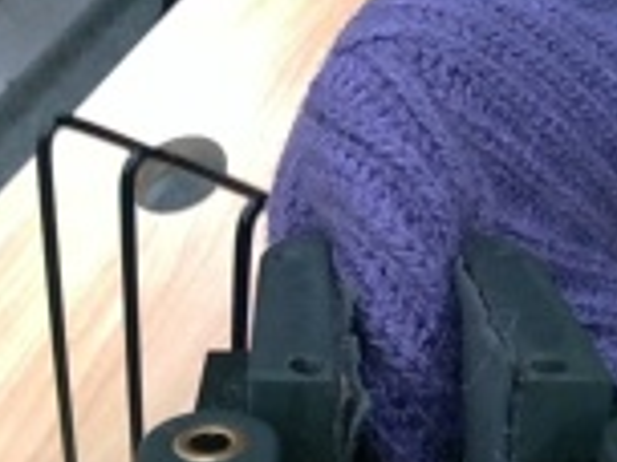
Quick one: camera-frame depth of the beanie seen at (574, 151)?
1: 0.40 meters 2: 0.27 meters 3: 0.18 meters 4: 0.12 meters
4
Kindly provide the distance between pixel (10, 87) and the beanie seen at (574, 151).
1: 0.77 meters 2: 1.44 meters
2
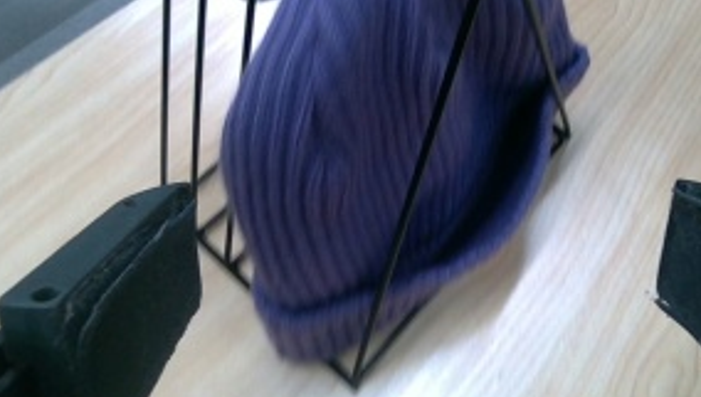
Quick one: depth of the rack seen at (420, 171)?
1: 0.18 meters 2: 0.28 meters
1
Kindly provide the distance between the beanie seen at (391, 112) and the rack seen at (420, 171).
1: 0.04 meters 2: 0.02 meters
2
